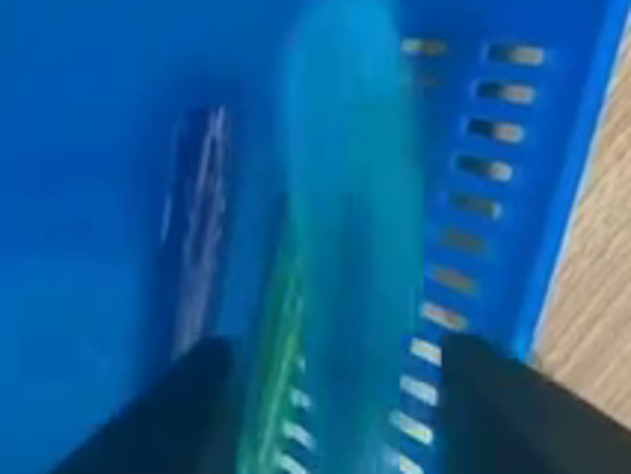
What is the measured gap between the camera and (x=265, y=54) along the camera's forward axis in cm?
19.3

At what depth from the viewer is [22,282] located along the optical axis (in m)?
0.181

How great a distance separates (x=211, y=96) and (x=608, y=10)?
7.6 centimetres

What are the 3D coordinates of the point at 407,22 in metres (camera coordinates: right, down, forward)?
(0.018, -0.043, 0.194)

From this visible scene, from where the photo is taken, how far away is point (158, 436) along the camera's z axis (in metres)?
0.077

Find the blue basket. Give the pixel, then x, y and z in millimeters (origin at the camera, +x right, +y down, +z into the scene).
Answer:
[51, 265], at (-51, 5, 183)

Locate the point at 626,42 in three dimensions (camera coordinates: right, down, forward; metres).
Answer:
(0.063, -0.039, 0.198)

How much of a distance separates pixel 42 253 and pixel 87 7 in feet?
0.156

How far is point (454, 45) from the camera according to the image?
19.1cm

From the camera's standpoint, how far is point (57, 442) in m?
0.190

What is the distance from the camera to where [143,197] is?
0.619ft

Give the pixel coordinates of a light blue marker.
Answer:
[348,265]

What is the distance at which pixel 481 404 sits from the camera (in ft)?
0.292

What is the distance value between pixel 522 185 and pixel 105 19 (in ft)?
0.272

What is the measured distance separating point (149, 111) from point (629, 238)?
10.4 cm

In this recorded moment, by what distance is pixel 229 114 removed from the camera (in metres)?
0.191
